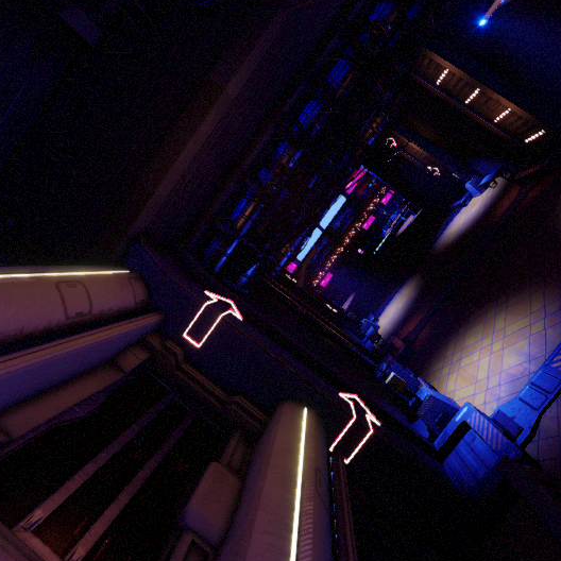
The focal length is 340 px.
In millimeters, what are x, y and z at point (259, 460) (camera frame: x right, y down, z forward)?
(-320, 2720, 5281)

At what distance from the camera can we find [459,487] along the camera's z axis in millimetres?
7905

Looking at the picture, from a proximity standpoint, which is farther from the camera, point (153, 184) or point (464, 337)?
point (464, 337)

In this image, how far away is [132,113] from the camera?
6997mm

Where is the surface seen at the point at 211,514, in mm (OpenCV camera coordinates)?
(-866, 2936, 4406)

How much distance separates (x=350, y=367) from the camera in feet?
43.7

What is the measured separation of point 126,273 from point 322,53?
308 inches

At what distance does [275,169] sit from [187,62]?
4.17 m

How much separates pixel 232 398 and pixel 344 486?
2.56 meters

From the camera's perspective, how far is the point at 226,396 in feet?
23.0

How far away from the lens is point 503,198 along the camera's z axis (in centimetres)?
1773

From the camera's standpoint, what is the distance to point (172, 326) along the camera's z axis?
733 centimetres

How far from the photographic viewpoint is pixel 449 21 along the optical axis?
13670 mm

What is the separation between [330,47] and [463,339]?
1049cm

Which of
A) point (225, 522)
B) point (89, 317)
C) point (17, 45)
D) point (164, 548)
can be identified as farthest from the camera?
point (17, 45)

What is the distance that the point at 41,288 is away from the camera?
15.3ft

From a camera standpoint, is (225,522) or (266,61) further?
(266,61)

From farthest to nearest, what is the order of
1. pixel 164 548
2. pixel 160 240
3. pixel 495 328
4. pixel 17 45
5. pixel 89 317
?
pixel 495 328 > pixel 160 240 > pixel 17 45 > pixel 89 317 > pixel 164 548

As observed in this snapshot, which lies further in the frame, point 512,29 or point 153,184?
point 512,29

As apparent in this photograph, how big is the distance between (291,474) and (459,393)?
7.84 meters

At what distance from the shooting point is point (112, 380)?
5710 mm

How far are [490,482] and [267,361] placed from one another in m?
5.02

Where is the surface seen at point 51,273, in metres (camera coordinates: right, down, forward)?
(-3.52, -0.12, 5.22)
